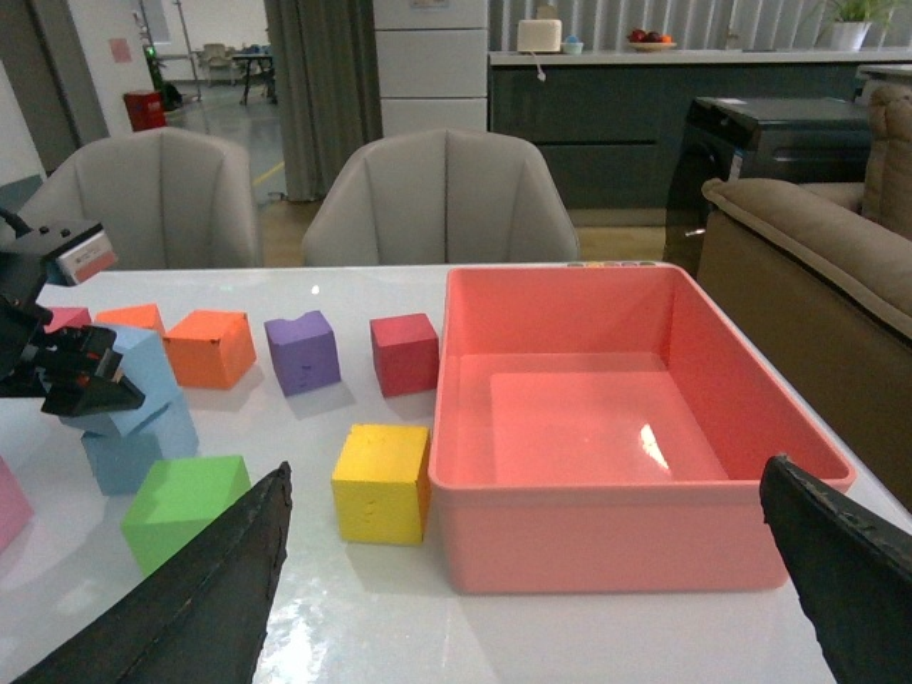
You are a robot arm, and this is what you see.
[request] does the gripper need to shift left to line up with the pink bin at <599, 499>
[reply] nope
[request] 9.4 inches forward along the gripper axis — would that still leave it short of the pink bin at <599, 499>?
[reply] nope
